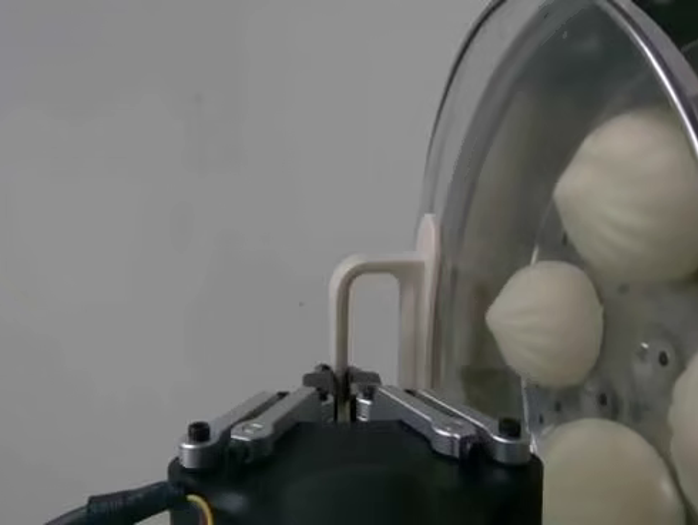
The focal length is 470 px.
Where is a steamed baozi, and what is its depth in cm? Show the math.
Location: (543, 317)
Edges: (522, 269), (578, 381)
Span in pixels = √((578 − 522)² + (381 − 269)²) = 125 px
Physical span ≈ 7.2 cm
Distance from the camera = focal length × physical span / span in pixels = 470 × 7.2 / 125 = 27.1 cm
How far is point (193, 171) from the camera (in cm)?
54.2
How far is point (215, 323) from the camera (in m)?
0.563
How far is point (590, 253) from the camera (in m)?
0.258
